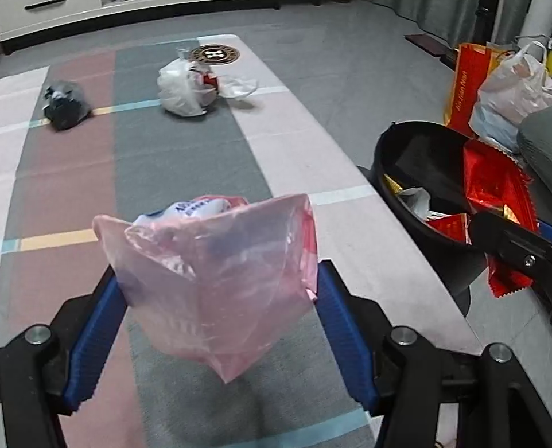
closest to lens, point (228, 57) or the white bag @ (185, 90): white bag @ (185, 90)
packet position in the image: (498, 194)
